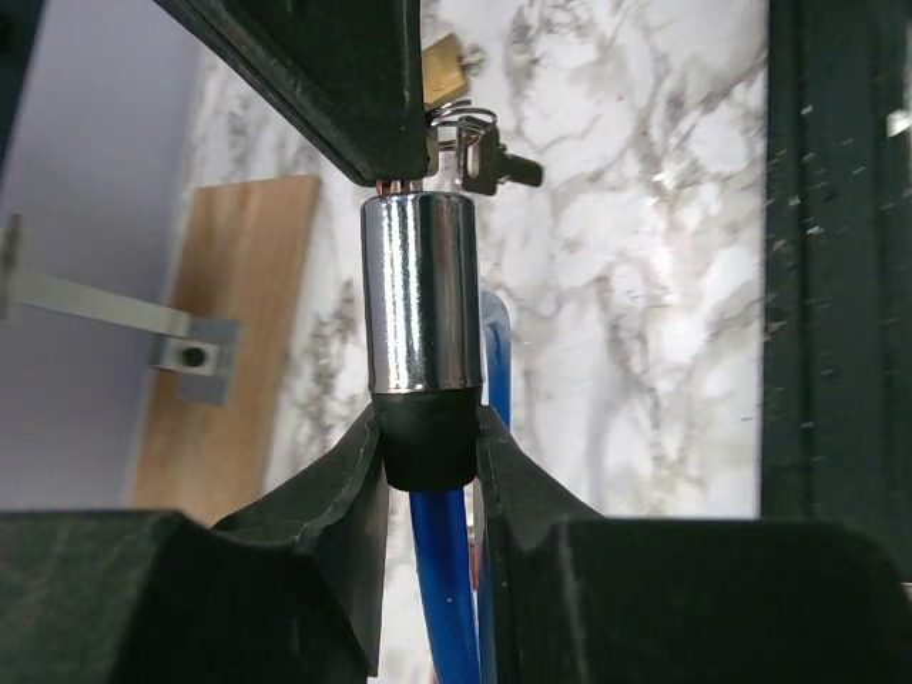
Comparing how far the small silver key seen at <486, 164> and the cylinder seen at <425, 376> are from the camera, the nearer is the cylinder.
